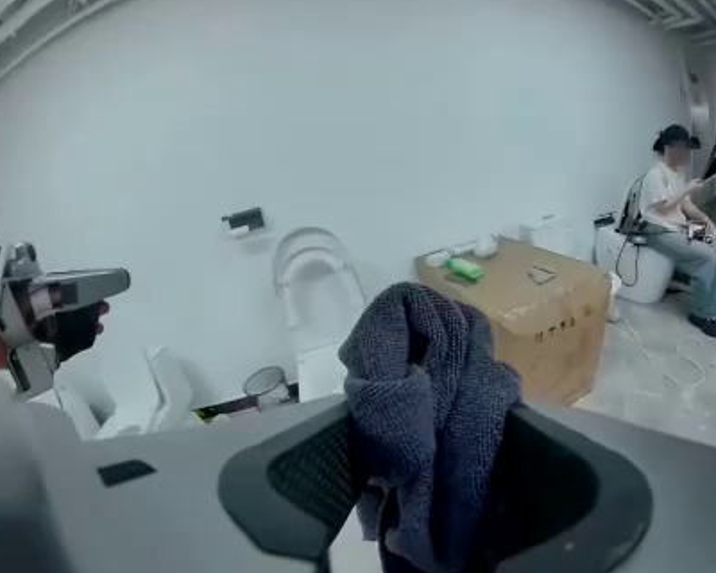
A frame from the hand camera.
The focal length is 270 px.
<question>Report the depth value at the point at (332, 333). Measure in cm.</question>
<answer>The point at (332, 333) sits about 121.2 centimetres away.</answer>
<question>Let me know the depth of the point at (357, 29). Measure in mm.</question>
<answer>1023 millimetres or so.</answer>
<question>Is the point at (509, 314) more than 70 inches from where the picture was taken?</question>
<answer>No</answer>
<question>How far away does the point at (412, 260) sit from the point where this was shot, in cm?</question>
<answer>The depth is 144.8 centimetres.</answer>
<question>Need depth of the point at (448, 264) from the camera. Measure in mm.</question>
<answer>About 1206 millimetres from the camera.</answer>
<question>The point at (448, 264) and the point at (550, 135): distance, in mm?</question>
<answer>approx 1148 millimetres</answer>
